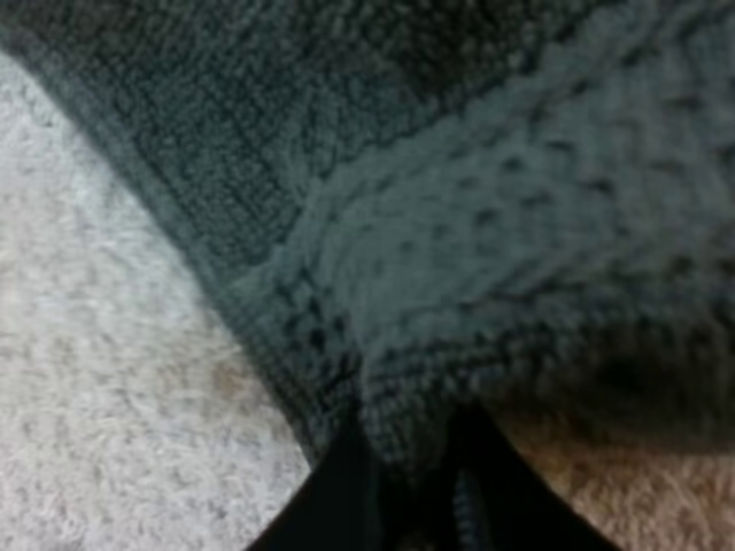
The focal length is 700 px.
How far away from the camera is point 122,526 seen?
0.157m

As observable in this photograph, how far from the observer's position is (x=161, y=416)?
149 millimetres

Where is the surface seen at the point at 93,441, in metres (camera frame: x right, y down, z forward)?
(-0.062, 0.034, 0.155)

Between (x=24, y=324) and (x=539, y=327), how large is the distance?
0.110 m

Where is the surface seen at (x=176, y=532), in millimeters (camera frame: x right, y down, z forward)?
(-43, 53, 152)

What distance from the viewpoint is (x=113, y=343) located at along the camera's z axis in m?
0.147

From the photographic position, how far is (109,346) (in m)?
0.148

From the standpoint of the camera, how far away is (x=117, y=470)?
0.506ft

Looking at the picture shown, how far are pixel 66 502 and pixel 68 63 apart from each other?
102 millimetres

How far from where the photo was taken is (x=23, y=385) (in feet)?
0.521

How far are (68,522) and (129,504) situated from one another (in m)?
0.020

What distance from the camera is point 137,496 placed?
0.505 ft

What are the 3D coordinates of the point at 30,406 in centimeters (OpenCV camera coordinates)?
(-7.8, 2.7, 16.0)

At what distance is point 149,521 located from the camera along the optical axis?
15.4 cm

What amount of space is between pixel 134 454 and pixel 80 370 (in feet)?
0.071

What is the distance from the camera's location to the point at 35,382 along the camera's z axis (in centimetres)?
15.8

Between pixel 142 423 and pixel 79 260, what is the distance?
0.037m
